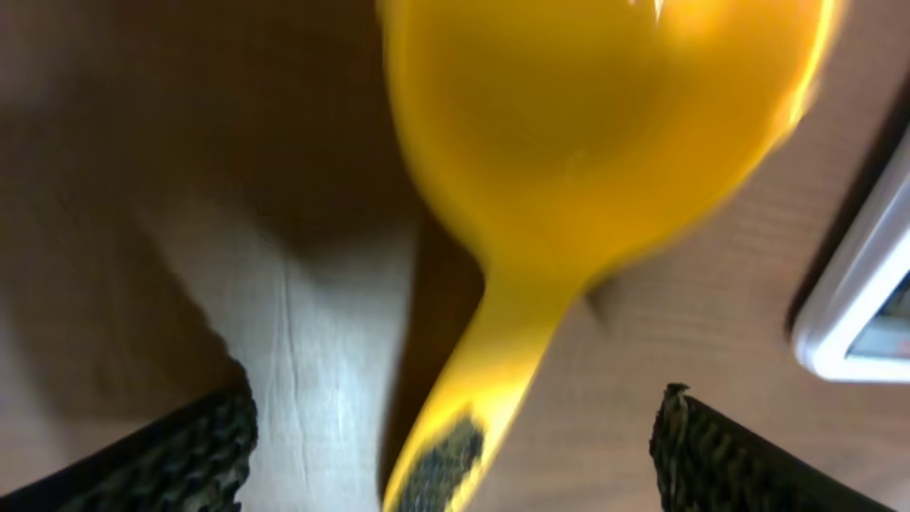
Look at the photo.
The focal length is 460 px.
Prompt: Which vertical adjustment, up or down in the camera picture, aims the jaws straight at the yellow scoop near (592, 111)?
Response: up

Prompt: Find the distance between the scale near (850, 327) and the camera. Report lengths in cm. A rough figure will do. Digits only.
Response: 13

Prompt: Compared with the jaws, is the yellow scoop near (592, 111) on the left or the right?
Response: right

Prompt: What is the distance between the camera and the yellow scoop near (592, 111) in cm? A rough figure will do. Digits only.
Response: 9

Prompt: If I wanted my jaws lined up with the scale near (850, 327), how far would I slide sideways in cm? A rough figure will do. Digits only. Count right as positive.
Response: 11

